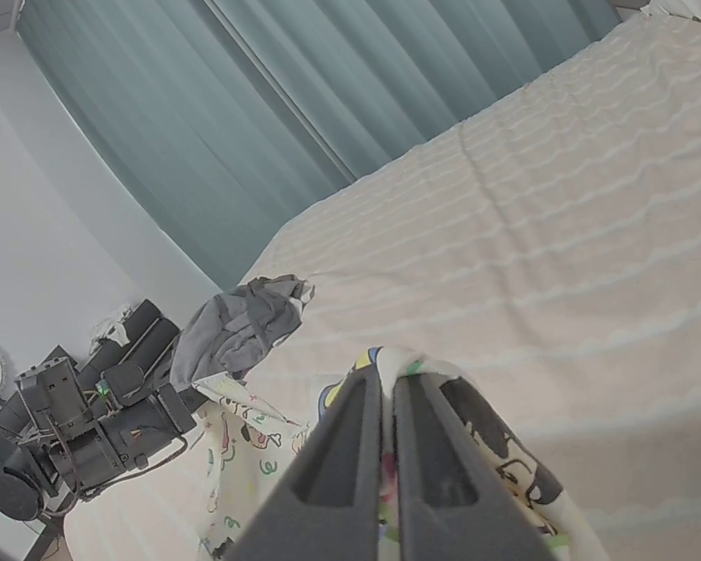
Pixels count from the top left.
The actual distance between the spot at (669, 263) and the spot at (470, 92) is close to 1.18m.
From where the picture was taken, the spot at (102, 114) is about 2.01m away.
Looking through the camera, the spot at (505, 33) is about 1.00m away.
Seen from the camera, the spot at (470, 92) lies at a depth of 1.20m.
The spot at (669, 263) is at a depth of 0.28m.
